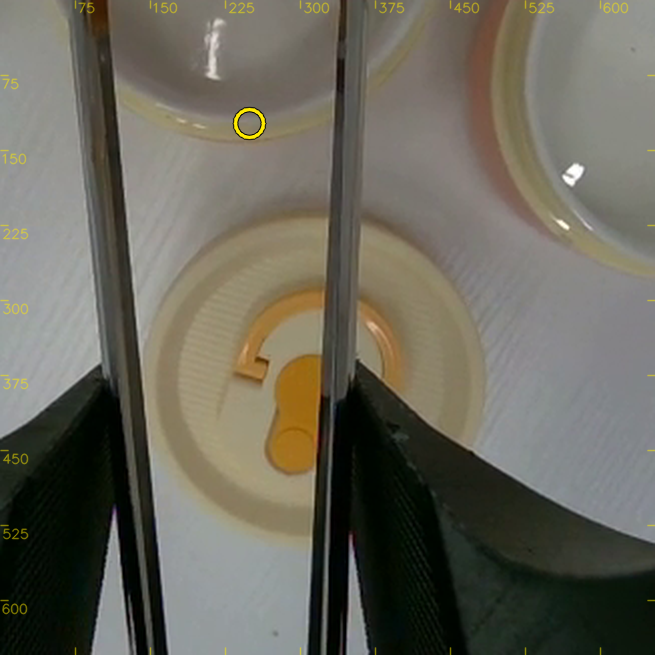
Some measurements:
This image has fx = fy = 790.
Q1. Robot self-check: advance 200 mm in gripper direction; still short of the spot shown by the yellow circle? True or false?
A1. false

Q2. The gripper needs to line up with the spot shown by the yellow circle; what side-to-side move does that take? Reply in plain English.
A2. Roughly 4 mm right for the spot shown by the yellow circle.

